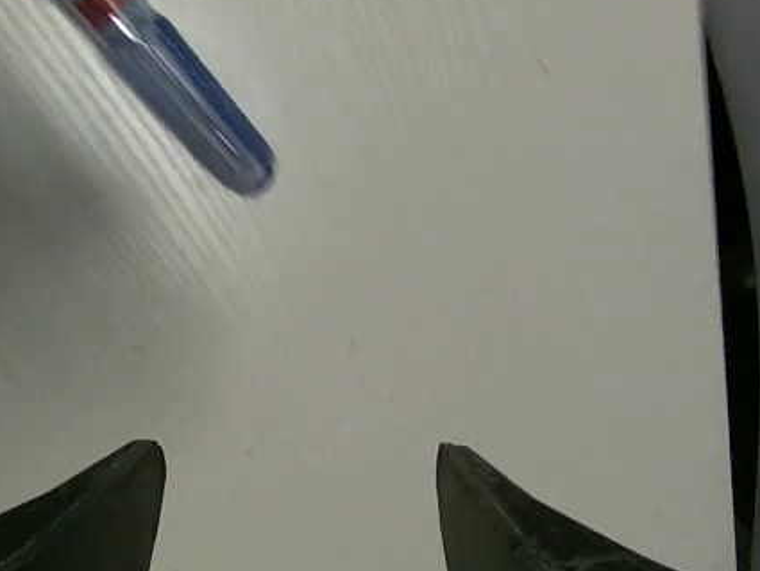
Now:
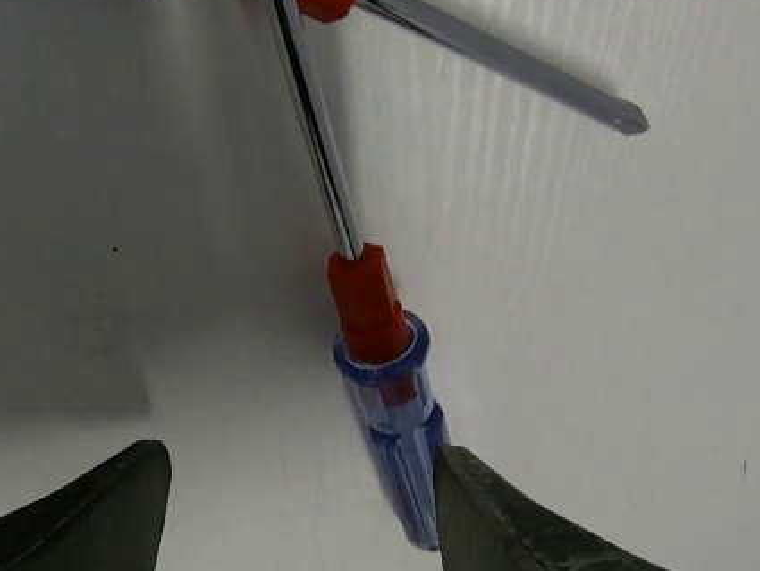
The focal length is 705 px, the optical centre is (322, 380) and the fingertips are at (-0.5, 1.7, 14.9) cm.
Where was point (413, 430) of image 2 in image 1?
[147, 43]
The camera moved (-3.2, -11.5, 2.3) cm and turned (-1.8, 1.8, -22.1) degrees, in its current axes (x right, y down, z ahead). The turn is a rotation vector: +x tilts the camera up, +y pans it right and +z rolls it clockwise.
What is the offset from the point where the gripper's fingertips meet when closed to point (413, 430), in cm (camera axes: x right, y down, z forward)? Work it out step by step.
Match in image 1: (147, 43)
Lens distortion: small
Without the rotation = (147, 43) rotated by (1.8, -1.8, 22.1) degrees = (268, -33)
Parallax in y = -33 - 430 = -463 px
Pixels from centre = -33 - 380 = -413 px
Depth = (focal length * move down - pixels from centre * move ahead) / parallax = (705 * (-11.5) - (-413) * 2.3) / (-463) = (-8107.5 - (-949.9)) / (-463) = -7157.6 / (-463) = 15.5 cm
Right of the camera = (x - centre x) * depth / focal length = (413 - 322) * 15.5 / 705 = 2.0 cm
Down from the camera = (y - centre y) * depth / focal length = (430 - 380) * 15.5 / 705 = 1.1 cm
Offset = (right, down, depth) - fingertips = (2.0, 1.1, 15.5) - (-0.5, 1.7, 14.9) = (2.5, -0.6, 0.6) cm
Between the fingers? maybe
